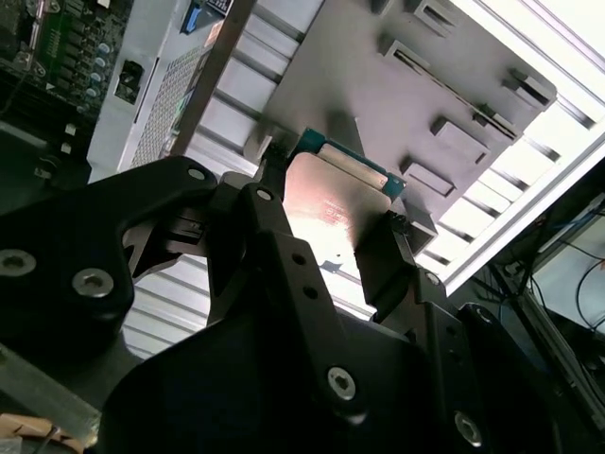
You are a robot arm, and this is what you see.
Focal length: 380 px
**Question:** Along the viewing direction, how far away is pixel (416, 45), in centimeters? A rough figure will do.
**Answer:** 31 cm

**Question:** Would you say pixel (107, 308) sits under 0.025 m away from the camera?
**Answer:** Nope

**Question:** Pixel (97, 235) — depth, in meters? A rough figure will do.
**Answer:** 0.07 m

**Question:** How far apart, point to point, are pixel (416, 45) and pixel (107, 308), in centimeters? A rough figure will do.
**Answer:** 33 cm

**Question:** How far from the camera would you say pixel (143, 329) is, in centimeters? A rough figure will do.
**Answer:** 53 cm

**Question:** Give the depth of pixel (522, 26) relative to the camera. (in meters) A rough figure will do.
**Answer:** 0.31 m

